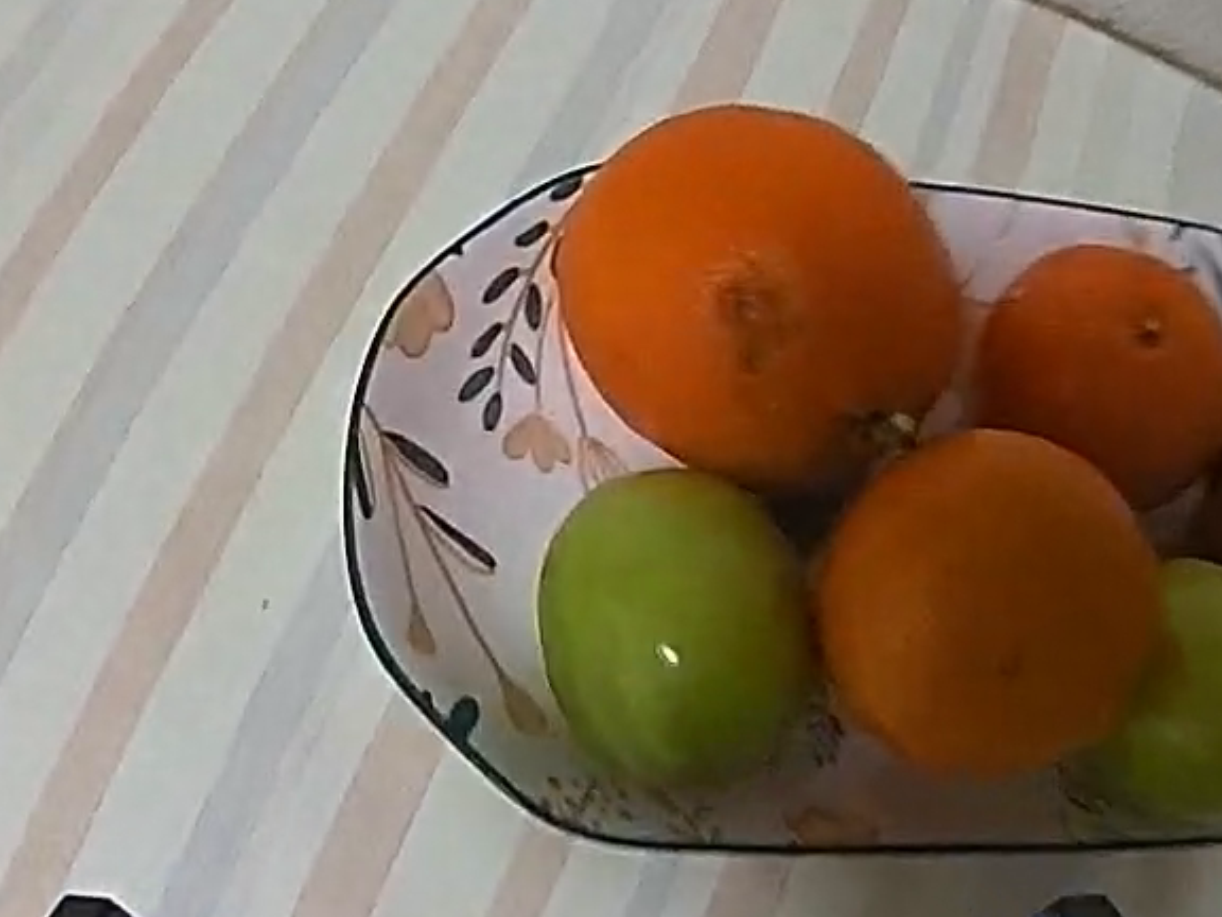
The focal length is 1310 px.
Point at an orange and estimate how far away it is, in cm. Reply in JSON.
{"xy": [752, 277], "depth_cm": 23.1}
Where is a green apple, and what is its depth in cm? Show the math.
Position in the image: (669, 601)
Endpoints: (657, 471), (692, 786)
Size in the image = sqrt((692 - 657)^2 + (786 - 471)^2) = 317 px
True size ≈ 5.9 cm
Depth = focal length * true size / size in the image = 1310 * 5.9 / 317 = 24.4 cm
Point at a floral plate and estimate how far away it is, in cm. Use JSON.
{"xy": [480, 429], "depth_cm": 28.9}
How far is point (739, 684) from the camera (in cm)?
23.4
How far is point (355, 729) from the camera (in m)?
0.280
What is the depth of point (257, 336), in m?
0.307
